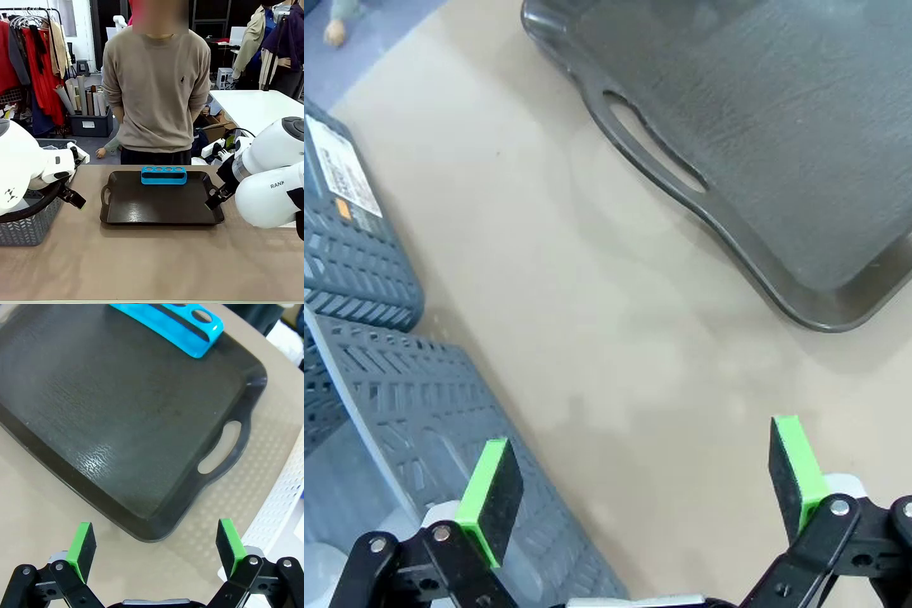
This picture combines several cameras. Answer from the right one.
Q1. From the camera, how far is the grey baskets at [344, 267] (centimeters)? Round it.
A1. 20 centimeters

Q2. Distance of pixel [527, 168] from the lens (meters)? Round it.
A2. 0.27 meters

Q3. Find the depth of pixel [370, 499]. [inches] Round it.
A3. 11 inches

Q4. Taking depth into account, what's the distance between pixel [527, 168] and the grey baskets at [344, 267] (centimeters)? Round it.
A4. 13 centimeters

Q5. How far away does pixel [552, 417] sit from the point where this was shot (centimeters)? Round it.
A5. 25 centimeters

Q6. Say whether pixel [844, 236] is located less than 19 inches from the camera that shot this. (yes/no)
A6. yes

